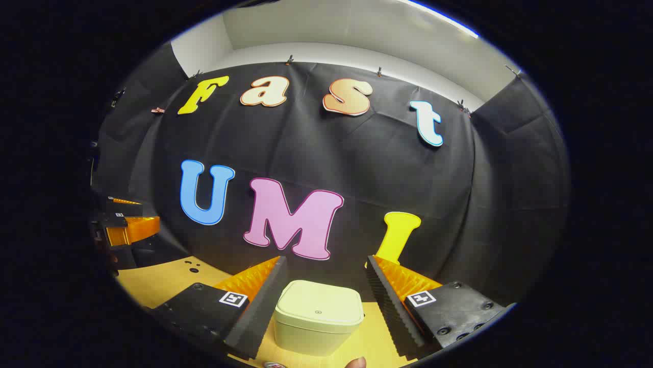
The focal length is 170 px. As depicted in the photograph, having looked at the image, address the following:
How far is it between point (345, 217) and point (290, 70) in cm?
81.8

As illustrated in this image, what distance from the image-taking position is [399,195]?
561 millimetres

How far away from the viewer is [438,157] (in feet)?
1.850

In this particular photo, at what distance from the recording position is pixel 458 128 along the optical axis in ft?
1.843

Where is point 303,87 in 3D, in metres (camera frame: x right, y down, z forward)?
(-0.103, -0.510, 0.589)

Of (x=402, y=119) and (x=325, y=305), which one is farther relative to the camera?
(x=402, y=119)

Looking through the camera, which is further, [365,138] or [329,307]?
[365,138]

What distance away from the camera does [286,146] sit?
574 mm

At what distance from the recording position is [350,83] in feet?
1.951

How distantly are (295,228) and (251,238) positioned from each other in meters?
0.199

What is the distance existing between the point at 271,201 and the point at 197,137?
493 millimetres

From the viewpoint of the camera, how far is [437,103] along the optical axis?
0.581 m

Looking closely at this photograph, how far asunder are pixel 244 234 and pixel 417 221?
689 millimetres

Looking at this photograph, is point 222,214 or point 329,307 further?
point 222,214

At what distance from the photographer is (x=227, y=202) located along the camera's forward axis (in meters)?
0.566

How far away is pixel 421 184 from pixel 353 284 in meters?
0.560

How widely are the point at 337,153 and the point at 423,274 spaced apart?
0.725m

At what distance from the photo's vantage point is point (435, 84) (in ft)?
1.951

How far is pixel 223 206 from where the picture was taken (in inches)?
22.12

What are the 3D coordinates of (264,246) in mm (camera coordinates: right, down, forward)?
(-246, 256, 581)

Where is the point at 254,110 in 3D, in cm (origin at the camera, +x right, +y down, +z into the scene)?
(-30.6, -37.7, 56.9)
